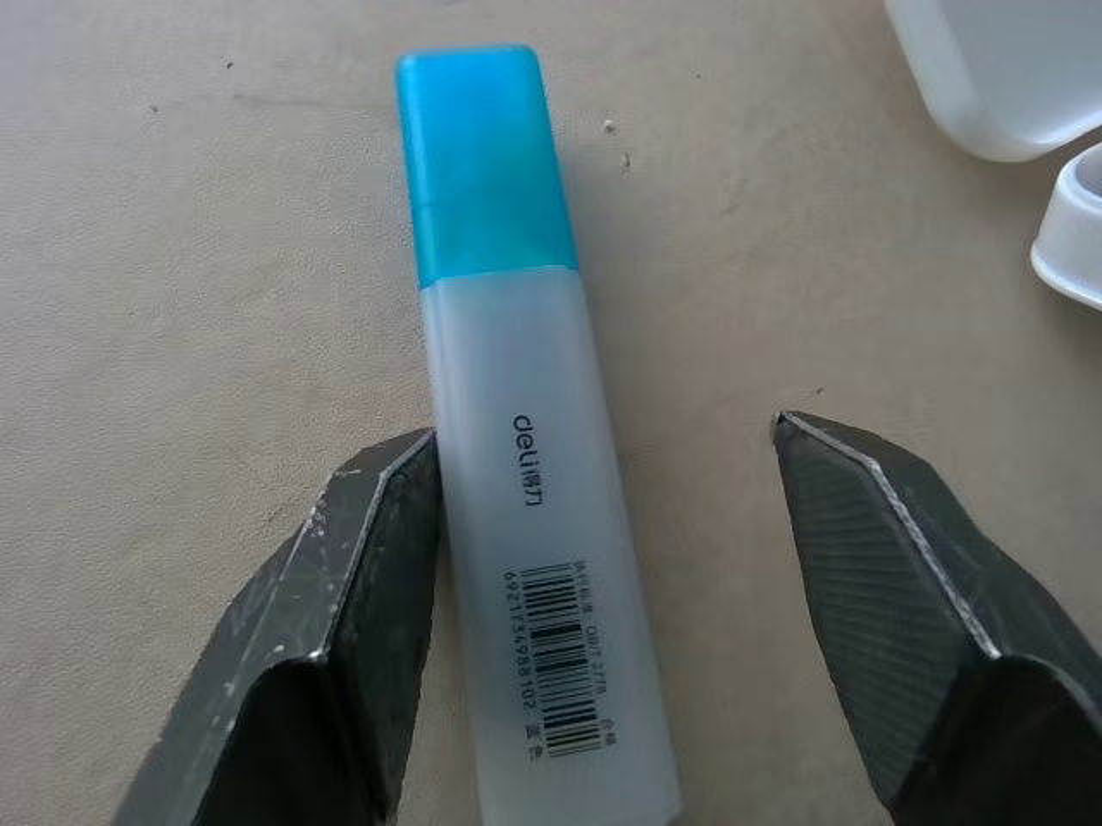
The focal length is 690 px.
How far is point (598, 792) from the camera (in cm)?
8.3
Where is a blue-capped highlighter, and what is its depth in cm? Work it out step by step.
Position in the image: (515, 467)
Endpoints: (439, 451), (610, 431)
Size in pixels = √((610 − 439)² + (451 − 431)²) = 172 px
Physical size ≈ 2.4 cm
Distance = focal length × physical size / size in pixels = 690 × 2.4 / 172 = 9.6 cm
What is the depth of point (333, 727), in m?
0.061
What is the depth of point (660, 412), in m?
0.113
